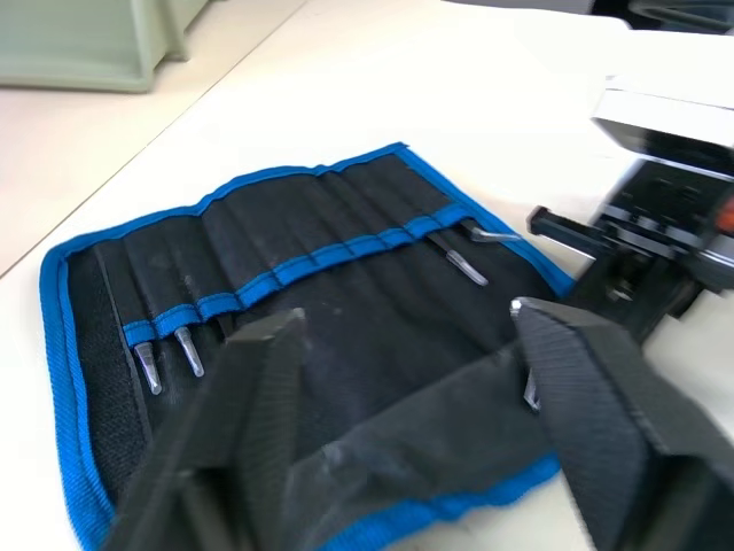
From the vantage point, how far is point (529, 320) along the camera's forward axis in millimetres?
94

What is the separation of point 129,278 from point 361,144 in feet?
0.579

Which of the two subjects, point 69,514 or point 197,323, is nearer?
point 69,514

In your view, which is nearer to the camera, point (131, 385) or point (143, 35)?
point (131, 385)

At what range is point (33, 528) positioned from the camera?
13.4 cm

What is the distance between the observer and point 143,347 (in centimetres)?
17.7

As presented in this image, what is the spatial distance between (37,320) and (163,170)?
12.2 cm

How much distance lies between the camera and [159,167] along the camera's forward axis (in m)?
0.278

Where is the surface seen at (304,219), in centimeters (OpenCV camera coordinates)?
(-3.3, -2.9, 23.7)

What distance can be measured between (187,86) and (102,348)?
264 mm

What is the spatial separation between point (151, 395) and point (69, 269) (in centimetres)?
8.9

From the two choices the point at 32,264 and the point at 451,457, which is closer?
the point at 451,457

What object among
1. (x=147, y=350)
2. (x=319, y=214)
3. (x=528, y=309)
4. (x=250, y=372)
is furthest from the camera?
(x=319, y=214)

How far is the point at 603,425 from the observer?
64mm

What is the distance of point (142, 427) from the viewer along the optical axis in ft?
0.503

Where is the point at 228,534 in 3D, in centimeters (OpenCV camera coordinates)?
(-1.8, 3.4, 5.9)

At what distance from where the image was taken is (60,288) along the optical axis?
0.651 ft

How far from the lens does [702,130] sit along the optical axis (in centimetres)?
13.9

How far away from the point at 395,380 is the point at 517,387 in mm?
49

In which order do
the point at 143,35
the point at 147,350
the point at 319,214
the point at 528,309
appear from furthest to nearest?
the point at 143,35 > the point at 319,214 > the point at 147,350 > the point at 528,309

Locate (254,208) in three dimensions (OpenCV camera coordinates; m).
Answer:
(-0.061, -0.036, 0.241)

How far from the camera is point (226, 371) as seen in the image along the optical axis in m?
0.068

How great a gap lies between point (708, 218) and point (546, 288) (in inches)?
2.86
